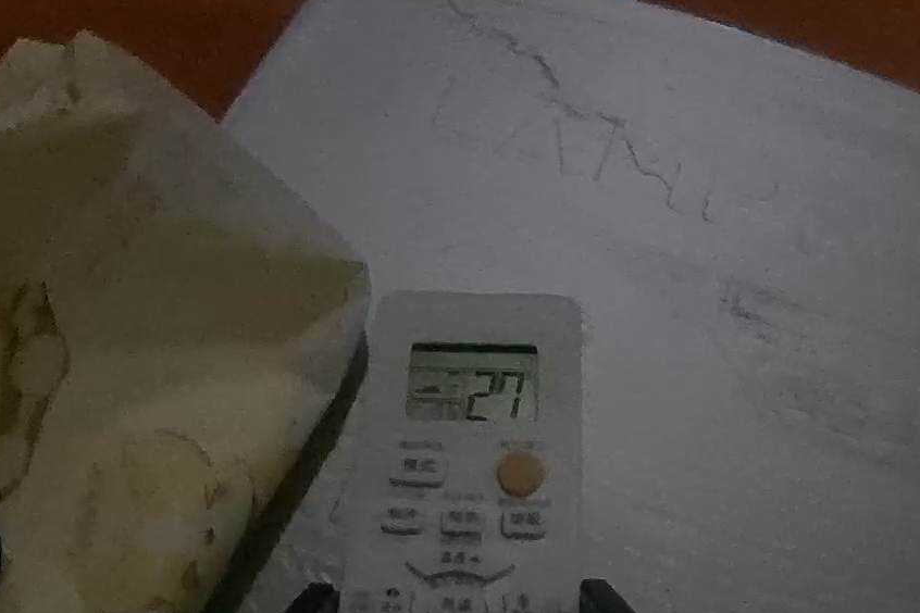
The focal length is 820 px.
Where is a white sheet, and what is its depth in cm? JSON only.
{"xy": [895, 332], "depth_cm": 16.6}
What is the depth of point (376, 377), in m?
0.152
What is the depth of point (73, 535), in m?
0.134
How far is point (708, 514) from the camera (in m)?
0.157
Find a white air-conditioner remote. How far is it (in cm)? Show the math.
Location: (460, 549)
Endpoints: (347, 555), (580, 562)
Size in the image = √((580 − 347)² + (562 − 555)²) = 233 px
Physical size ≈ 3.8 cm
Distance = focal length × physical size ÷ size in the image = 820 × 3.8 ÷ 233 = 13.4 cm
